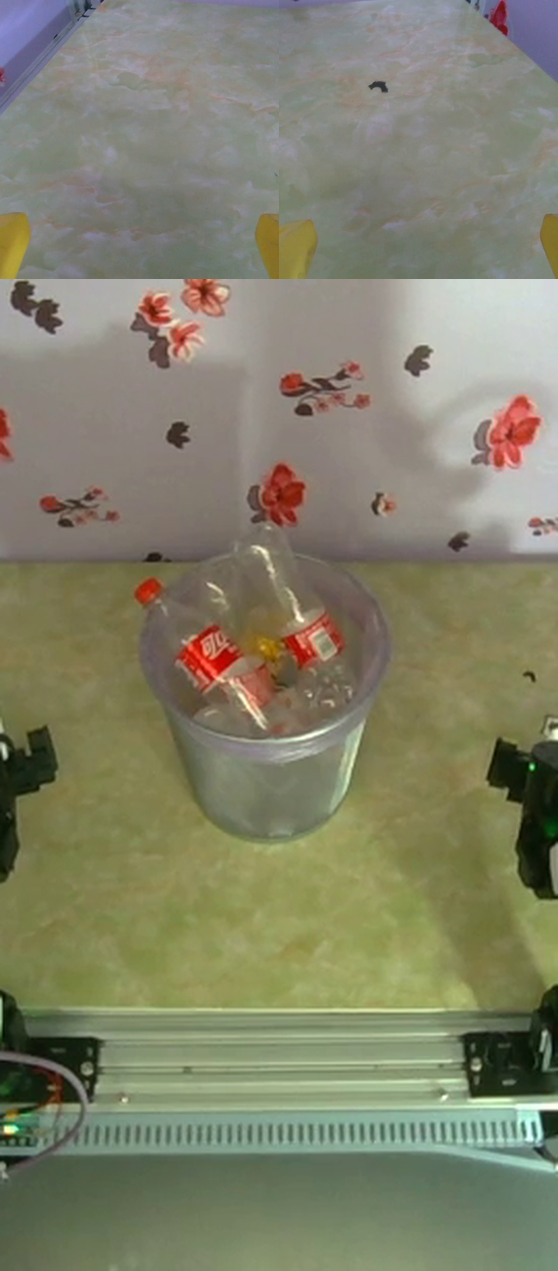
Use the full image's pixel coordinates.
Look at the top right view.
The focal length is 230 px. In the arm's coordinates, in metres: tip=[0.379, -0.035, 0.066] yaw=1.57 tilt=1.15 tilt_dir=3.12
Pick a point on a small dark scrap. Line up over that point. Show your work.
Small dark scrap: pixel (379, 85)
Where the gripper would land: (424, 260)
Gap right in the picture ≈ -0.046 m
Gap up in the picture ≈ 0.161 m
Picture right, in the arm's axes = (cos(yaw), sin(yaw)) = (cos(1.57), sin(1.57)) = (0.001, 1.000)
Picture up, in the arm's axes = (-sin(yaw), cos(yaw)) = (-1.000, 0.001)
Move = gap right · picture right + gap up · picture up = -0.046 · (0.001, 1.000) + 0.161 · (-1.000, 0.001) = (-0.161, -0.046) m
Target = tip + move = (0.379, -0.035) + (-0.161, -0.046) = (0.218, -0.081) m
Distance to move = √((-0.161)² + (-0.046)²) = 0.167 m
Lined up to begin with (within 0.02 m)? 0.167 ≥ 0.02, so no
